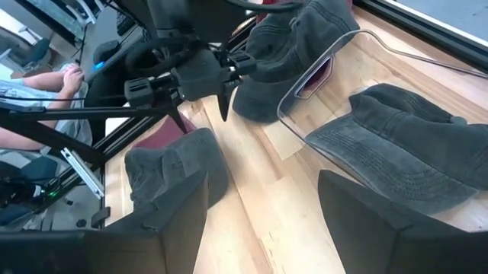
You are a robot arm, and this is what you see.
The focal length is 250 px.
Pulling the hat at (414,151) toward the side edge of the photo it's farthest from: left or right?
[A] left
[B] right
A

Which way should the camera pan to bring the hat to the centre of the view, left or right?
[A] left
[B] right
B

